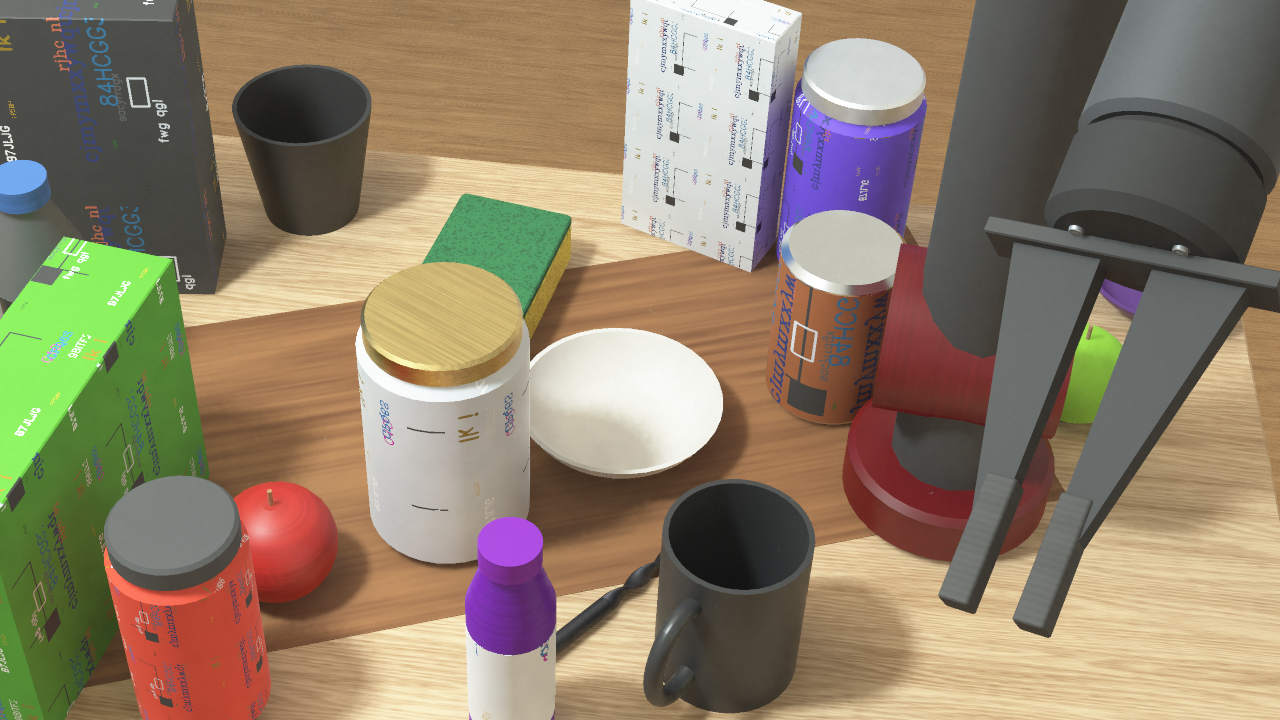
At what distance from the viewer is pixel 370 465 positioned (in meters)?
1.000

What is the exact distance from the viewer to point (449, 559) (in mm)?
1016

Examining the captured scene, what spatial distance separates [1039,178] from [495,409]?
29.3cm

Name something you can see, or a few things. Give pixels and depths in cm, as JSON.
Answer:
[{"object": "jar", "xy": [444, 408], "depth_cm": 93.7}]

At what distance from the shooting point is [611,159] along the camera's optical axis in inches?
106.08

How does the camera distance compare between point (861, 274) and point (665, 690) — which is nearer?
point (665, 690)

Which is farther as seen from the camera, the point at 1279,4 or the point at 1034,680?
the point at 1034,680

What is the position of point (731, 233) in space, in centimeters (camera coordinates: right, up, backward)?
(5.8, 8.1, -120.0)

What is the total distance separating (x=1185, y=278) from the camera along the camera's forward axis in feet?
1.889

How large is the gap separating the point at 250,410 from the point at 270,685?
20.8cm

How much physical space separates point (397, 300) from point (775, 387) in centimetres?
26.3

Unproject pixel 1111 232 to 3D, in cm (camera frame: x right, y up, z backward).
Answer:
(14.7, 4.0, -58.4)

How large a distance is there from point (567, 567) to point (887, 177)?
31.1 cm

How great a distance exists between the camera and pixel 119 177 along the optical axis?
111.2 cm

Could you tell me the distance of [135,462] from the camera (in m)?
0.962

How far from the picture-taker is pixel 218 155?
128.0 cm

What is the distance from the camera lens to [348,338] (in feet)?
3.784

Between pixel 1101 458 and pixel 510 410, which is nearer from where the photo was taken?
pixel 1101 458
